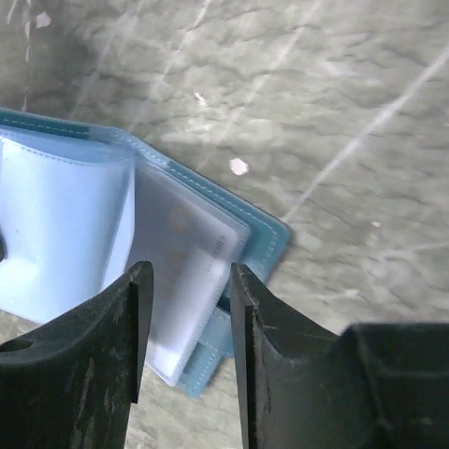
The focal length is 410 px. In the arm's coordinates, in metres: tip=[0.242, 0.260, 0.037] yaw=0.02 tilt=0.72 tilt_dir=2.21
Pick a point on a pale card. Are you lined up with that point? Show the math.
Pale card: pixel (188, 245)
Going straight down, the gripper lands at: (218, 252)
Gap right in the image ≈ -0.015 m
Gap up in the image ≈ 0.001 m
Image right, in the arm's axes = (cos(yaw), sin(yaw)) = (cos(0.02), sin(0.02)) = (1.000, 0.020)
Image up, in the arm's axes = (-sin(yaw), cos(yaw)) = (-0.020, 1.000)
Move = gap right × image right + gap up × image up = -0.015 × (1.000, 0.020) + 0.001 × (-0.020, 1.000) = (-0.015, 0.001) m
Goal = tip + move = (0.242, 0.260) + (-0.015, 0.001) = (0.227, 0.261) m
Length of the move = √((-0.015)² + 0.001²) = 0.015 m
Lined up (within 0.02 m)? 0.015 < 0.02, so yes
